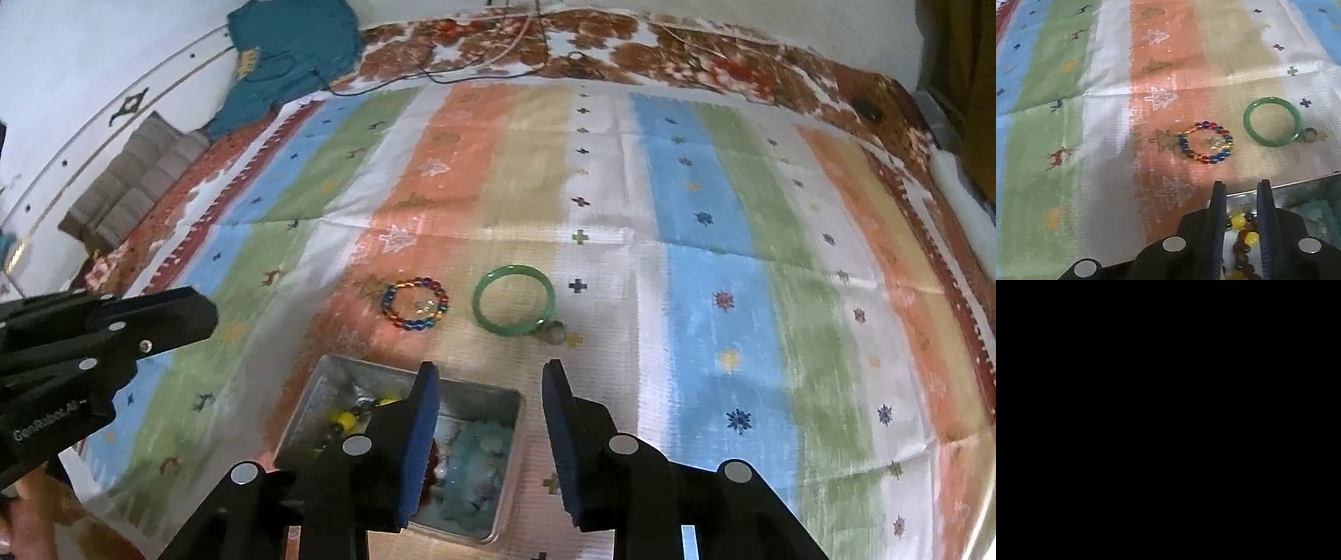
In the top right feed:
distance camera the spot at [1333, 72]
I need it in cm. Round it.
37
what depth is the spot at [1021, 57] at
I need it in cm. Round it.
46
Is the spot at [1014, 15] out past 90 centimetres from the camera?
No
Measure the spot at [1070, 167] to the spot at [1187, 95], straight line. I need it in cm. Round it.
18
